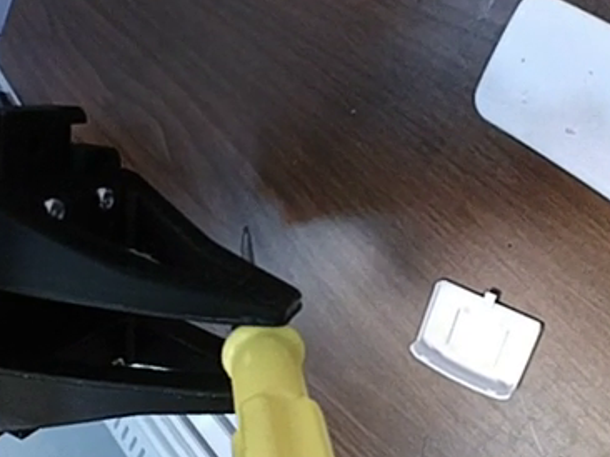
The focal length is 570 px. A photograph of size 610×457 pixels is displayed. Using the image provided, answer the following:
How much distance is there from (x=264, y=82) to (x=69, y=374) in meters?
0.20

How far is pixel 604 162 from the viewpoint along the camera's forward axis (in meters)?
0.18

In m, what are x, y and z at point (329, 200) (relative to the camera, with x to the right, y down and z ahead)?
(0.012, -0.013, 0.270)

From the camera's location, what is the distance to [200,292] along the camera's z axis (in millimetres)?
122

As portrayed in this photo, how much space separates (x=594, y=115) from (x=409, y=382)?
0.14 metres

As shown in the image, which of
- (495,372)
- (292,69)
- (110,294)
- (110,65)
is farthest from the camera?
(110,65)

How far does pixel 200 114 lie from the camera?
32.1cm

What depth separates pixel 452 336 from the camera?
0.768 feet

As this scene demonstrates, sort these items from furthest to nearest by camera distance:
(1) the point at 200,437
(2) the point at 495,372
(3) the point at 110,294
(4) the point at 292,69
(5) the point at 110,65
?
(5) the point at 110,65, (1) the point at 200,437, (4) the point at 292,69, (2) the point at 495,372, (3) the point at 110,294

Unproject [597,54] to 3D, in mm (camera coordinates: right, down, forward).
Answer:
(103, -59, 173)

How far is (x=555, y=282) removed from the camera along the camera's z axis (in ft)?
0.68

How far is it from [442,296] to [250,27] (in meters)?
0.17

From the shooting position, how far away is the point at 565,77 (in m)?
0.18

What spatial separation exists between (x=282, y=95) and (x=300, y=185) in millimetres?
47

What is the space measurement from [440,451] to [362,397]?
0.05m

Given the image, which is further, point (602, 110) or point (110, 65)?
point (110, 65)

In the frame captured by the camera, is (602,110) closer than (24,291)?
No

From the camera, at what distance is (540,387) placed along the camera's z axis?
0.695 ft

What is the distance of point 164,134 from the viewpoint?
1.124ft

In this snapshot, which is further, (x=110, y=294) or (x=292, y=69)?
(x=292, y=69)

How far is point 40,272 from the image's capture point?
120 millimetres

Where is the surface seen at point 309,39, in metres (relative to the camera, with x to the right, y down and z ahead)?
(0.002, -0.093, 0.269)

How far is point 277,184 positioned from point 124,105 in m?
0.15
